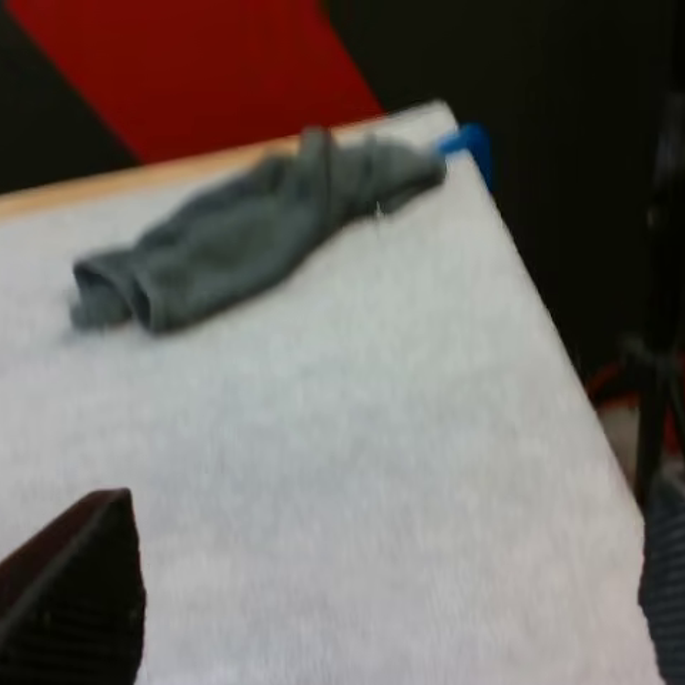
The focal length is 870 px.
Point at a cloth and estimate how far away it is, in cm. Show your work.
Pixel: (239, 236)
Endpoints: (81, 328), (400, 144)
Apparent size = sqrt((400 - 81)^2 + (328 - 144)^2) = 368 px
Physical size ≈ 26.6 cm
Depth = focal length * physical size / apparent size = 870 * 26.6 / 368 = 62.9 cm
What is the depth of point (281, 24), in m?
0.92
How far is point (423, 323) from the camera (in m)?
0.54
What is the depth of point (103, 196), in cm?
71.8
